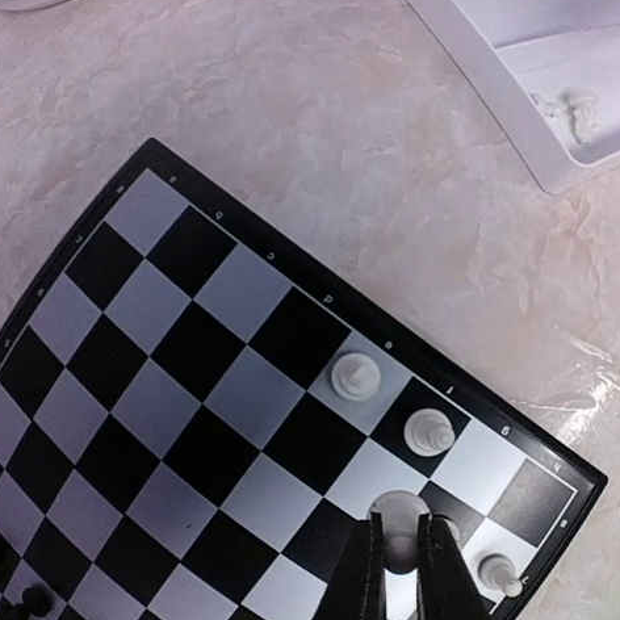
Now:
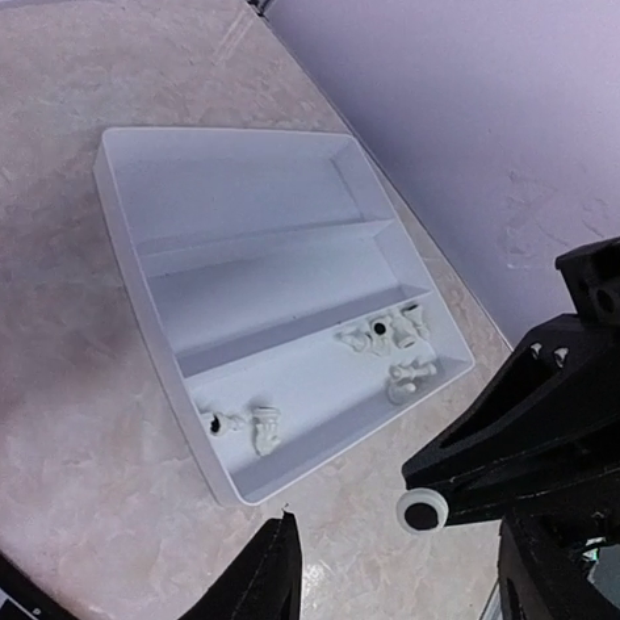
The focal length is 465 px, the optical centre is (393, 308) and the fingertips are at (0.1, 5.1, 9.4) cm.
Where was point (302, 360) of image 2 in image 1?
[607, 63]
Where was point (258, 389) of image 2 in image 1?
[569, 84]
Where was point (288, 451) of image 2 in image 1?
[609, 141]
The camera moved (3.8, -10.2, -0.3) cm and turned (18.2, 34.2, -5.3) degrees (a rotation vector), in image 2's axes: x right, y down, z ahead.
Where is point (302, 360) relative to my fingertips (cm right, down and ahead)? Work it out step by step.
In image 1: (607, 63)
Lens distortion: too large to triangulate
Estimated depth ≈ 34.4 cm
Right of the camera = (x - centre x) × depth / focal length = (302 - 393) × 34.4 / 465 = -6.7 cm
Down from the camera = (y - centre y) × depth / focal length = (360 - 308) × 34.4 / 465 = 3.8 cm
Offset = (right, down, depth) - fingertips = (-6.7, 3.8, 34.4) - (0.1, 5.1, 9.4) = (-6.8, -1.3, 25.0) cm
Would the fingertips close on that exact spot? no
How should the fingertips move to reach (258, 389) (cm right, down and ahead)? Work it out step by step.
In image 1: (569, 84)
Lens distortion: too large to triangulate
Estimated depth ≈ 30.7 cm
Right of the camera ≈ -9.3 cm
Down from the camera ≈ 5.6 cm
Offset = (right, down, depth) - fingertips = (-9.3, 5.6, 30.7) - (0.1, 5.1, 9.4) = (-9.4, 0.5, 21.3) cm
Would the fingertips close on that exact spot? no
